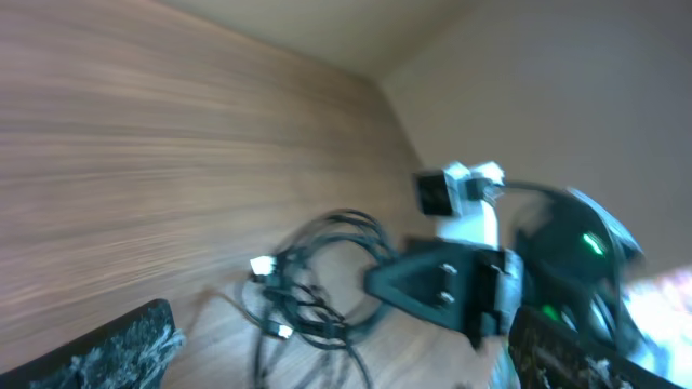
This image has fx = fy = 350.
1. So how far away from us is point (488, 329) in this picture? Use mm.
250
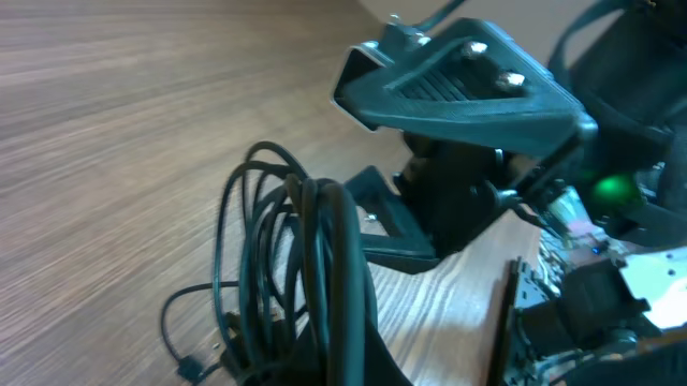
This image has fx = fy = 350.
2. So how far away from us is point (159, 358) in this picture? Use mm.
256
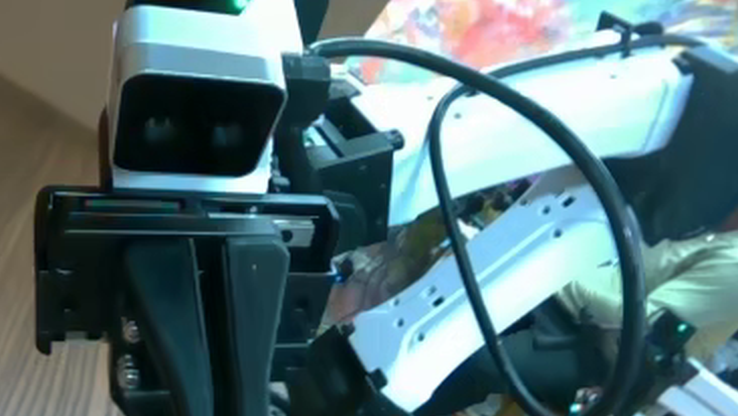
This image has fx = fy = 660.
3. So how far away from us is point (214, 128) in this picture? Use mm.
174
